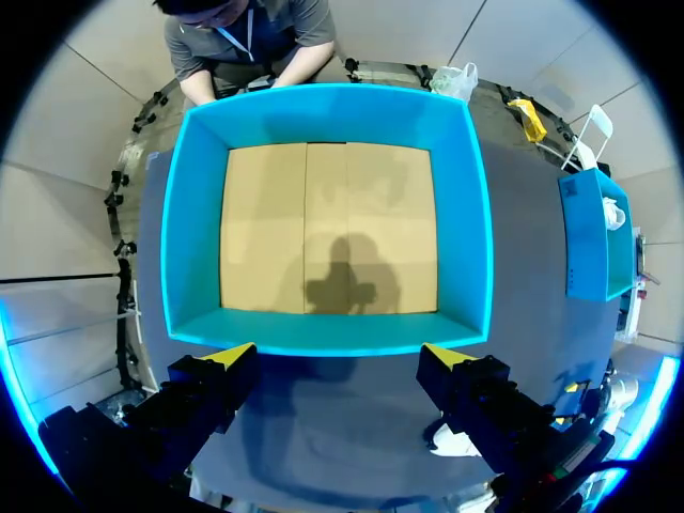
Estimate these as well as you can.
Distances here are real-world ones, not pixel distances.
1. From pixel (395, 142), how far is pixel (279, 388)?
Close to 465 mm.
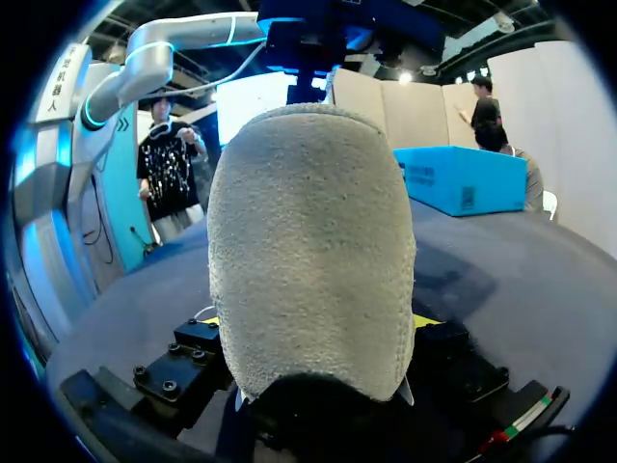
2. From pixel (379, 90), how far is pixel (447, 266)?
Close to 2344 mm.
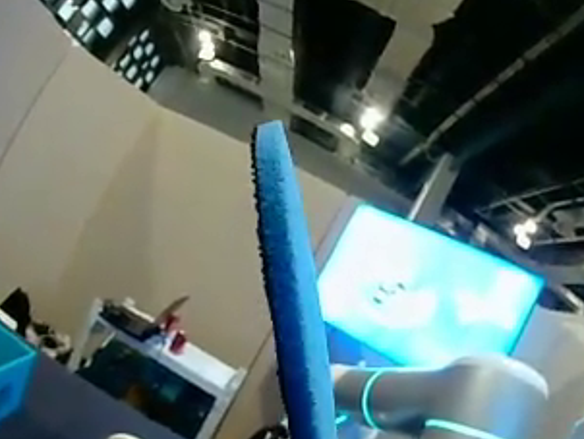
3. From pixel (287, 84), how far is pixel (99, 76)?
Close to 5239 mm.
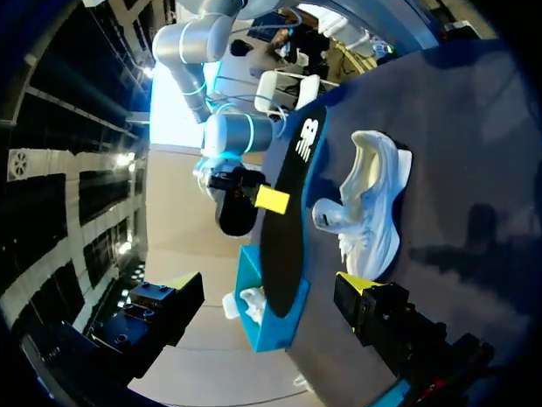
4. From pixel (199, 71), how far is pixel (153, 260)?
Close to 2686 mm.
